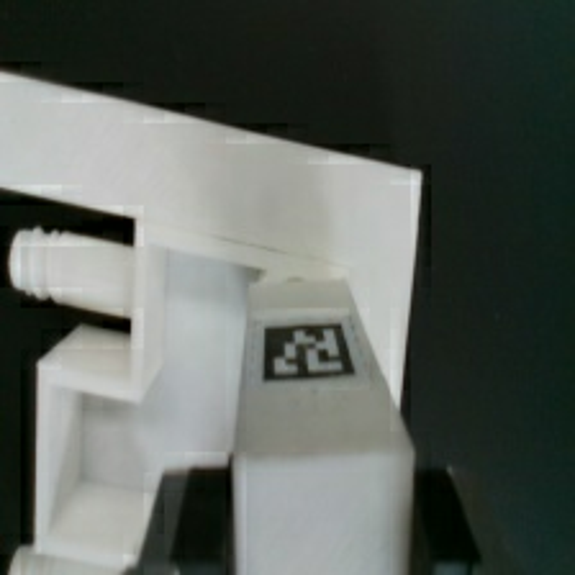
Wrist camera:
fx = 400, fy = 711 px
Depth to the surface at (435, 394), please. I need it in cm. Its depth is about 16.9 cm.
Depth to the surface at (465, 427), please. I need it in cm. Its depth is about 17.0 cm.
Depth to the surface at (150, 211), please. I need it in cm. Its depth is about 13.2 cm.
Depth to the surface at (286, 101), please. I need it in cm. Its depth is about 15.7 cm.
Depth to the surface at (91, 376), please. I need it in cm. Its depth is about 13.8 cm.
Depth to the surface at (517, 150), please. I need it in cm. Its depth is about 16.0 cm.
